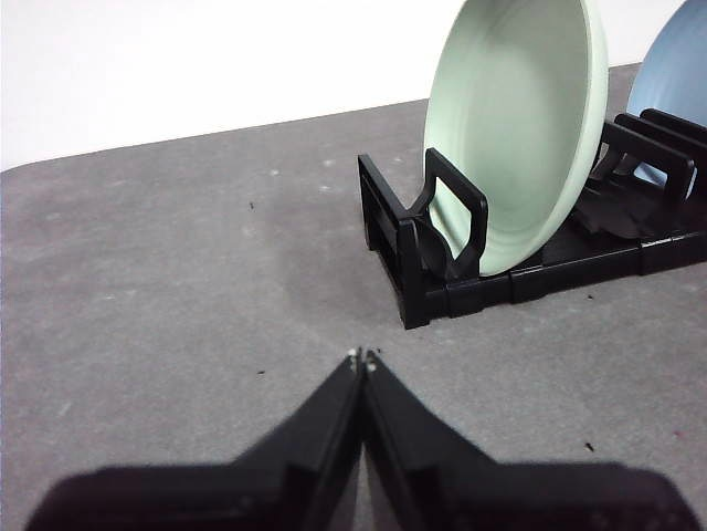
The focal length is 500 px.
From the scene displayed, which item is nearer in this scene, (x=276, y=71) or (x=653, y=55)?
(x=653, y=55)

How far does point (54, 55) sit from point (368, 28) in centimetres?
41.6

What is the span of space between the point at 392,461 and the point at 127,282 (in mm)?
380

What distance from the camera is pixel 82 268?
0.434 metres

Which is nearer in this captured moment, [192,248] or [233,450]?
[233,450]

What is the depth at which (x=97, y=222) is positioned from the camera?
51.0cm

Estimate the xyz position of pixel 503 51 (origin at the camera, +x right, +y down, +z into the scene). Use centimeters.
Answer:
(9.8, -15.0, 35.2)

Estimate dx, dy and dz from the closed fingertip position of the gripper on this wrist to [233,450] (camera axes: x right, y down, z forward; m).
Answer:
(-0.066, 0.068, 0.127)

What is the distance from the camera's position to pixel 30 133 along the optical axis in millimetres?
680

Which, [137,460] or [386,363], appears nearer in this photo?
[137,460]

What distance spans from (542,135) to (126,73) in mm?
587

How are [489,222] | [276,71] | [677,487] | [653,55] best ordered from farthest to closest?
[276,71] → [653,55] → [489,222] → [677,487]

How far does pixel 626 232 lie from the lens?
35.7 centimetres

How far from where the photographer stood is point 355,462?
114 mm

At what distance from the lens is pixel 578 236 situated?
1.282 ft

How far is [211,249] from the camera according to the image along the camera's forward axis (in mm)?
441

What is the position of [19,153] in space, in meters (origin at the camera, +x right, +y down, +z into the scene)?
(-0.469, -0.154, 0.688)

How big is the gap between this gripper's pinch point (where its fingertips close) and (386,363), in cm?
17.5

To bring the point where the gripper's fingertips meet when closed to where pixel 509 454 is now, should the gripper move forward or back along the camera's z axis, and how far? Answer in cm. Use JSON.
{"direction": "forward", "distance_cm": 11.0}

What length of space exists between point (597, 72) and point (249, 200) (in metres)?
0.363

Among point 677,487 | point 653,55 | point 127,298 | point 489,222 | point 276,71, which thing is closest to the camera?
point 677,487

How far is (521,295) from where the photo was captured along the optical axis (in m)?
0.336

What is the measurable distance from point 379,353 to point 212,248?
206 millimetres

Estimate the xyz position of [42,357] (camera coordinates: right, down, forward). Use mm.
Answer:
(-214, 61, 337)

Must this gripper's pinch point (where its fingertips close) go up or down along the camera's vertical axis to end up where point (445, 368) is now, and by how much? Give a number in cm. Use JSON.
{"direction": "down", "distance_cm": 3.4}

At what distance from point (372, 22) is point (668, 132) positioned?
0.479 meters

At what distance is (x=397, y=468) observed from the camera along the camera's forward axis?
0.257 feet
